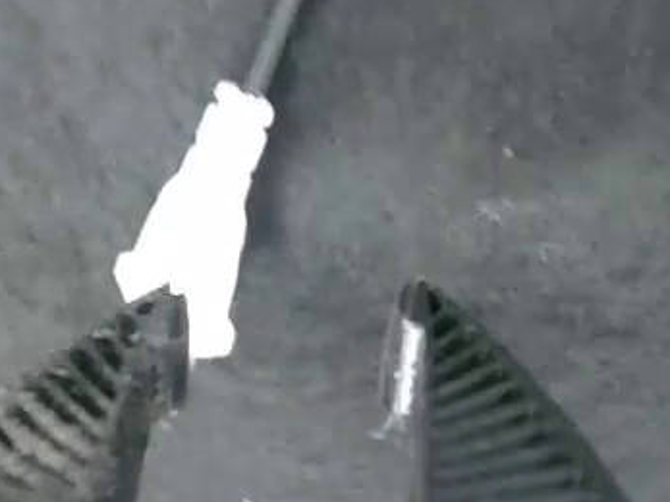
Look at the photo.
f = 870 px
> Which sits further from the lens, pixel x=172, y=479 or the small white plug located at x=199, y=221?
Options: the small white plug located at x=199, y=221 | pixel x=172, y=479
pixel x=172, y=479
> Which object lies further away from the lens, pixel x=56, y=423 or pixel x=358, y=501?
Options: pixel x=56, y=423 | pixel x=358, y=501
pixel x=358, y=501
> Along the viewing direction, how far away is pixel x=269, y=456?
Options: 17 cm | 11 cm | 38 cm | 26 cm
17 cm
